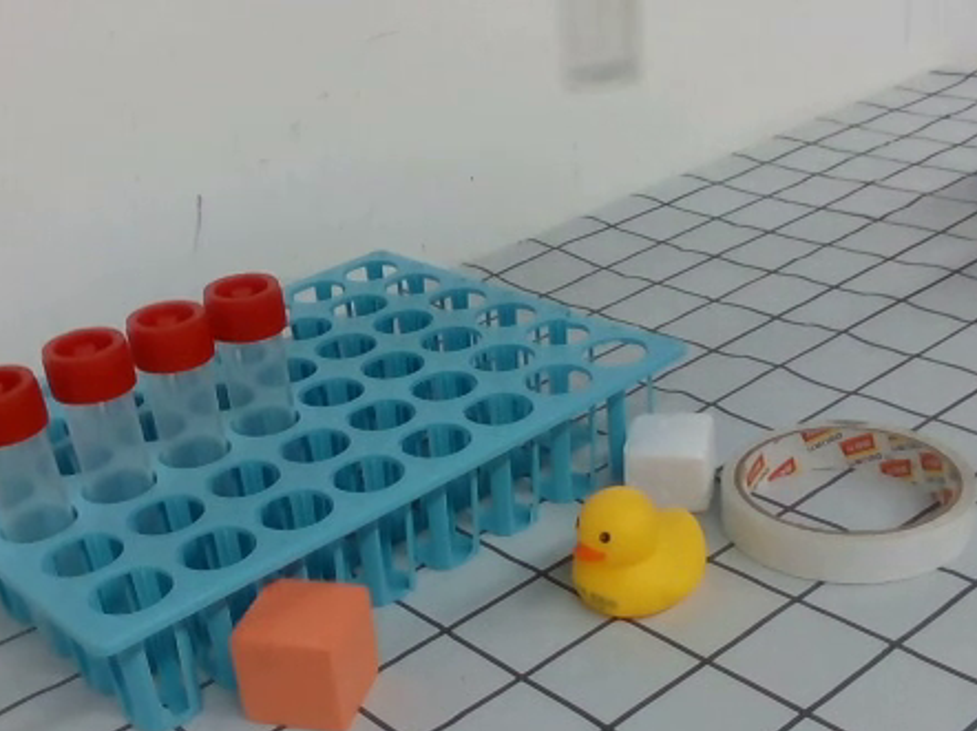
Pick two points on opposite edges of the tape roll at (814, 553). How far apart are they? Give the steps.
True span ≈ 9.0 cm
Opposite edges: (721, 502), (973, 502)
Span in pixels = 973 - 721 = 252 px
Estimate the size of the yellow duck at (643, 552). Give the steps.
True span ≈ 4.9 cm
Opposite edges: (575, 552), (706, 552)
Span in pixels = 706 - 575 = 131 px
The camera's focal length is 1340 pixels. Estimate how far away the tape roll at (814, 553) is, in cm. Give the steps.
Depth = focal length * true span / span in pixels = 1340 * 9.0 / 252 = 47.9 cm
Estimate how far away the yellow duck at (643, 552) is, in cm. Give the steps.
Depth = focal length * true span / span in pixels = 1340 * 4.9 / 131 = 50.1 cm
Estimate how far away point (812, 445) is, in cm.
54.8
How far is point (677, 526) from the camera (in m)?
0.488
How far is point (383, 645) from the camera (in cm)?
47.5
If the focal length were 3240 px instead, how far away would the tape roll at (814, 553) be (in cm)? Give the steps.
Depth = focal length * true span / span in pixels = 3240 * 9.0 / 252 = 115.7 cm
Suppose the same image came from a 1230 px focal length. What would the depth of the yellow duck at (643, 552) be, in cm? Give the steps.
Depth = focal length * true span / span in pixels = 1230 * 4.9 / 131 = 46.0 cm
